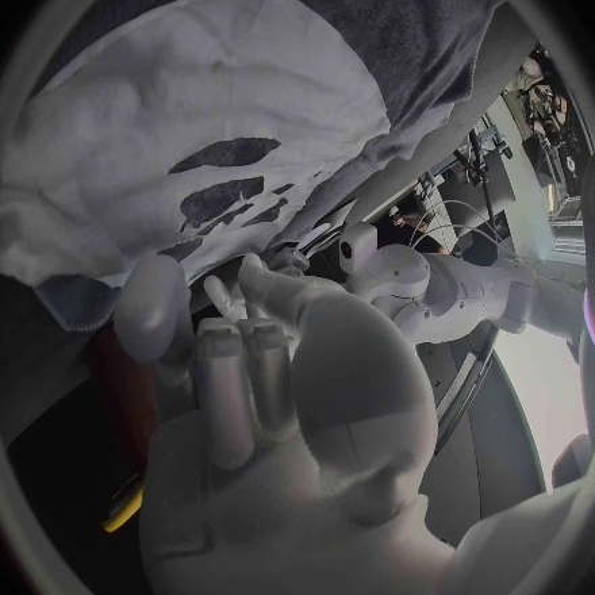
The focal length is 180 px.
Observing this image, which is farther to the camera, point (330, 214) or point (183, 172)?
point (330, 214)

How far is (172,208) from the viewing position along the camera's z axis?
0.077 meters

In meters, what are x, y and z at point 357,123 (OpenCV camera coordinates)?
(0.043, -0.101, 0.105)

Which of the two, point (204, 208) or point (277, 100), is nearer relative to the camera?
point (277, 100)

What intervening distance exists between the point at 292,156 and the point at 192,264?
0.112 metres

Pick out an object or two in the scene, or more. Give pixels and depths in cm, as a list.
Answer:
- mask (181, 127): 4.8 cm

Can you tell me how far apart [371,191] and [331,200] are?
14.8 centimetres

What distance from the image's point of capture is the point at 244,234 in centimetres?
17.0

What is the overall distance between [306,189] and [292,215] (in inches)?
1.75

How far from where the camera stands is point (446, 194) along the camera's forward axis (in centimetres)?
88.8

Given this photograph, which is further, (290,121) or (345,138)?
(345,138)

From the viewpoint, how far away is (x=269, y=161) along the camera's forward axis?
10.2 cm

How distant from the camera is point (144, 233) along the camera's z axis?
0.072 metres

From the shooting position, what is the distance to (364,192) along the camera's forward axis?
31.7 centimetres

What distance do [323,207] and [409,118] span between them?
0.151m

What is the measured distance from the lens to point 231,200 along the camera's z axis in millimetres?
113

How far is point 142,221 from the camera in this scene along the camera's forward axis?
6.6 centimetres

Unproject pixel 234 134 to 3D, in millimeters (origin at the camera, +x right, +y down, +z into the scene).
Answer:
(-29, -60, 68)
